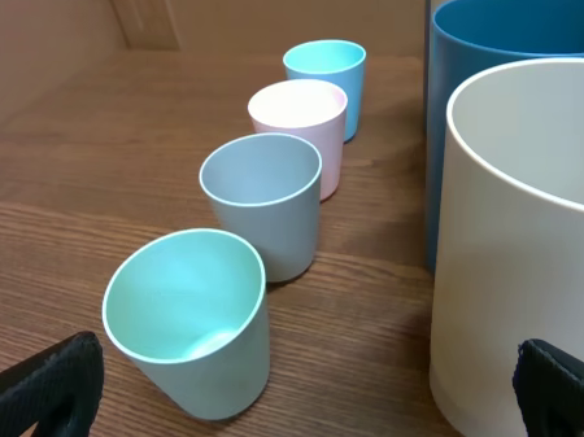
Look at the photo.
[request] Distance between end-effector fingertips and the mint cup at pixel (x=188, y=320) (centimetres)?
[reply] 17.3
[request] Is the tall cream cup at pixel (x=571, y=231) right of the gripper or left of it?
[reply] right
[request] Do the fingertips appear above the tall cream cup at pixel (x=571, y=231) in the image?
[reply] no
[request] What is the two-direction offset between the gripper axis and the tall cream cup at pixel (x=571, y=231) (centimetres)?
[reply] right by 6.1, then up by 2.3
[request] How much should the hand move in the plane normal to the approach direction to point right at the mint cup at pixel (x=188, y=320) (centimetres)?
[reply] left by 7.3, then down by 9.9
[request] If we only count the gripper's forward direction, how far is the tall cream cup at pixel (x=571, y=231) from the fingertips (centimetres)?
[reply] 1.5
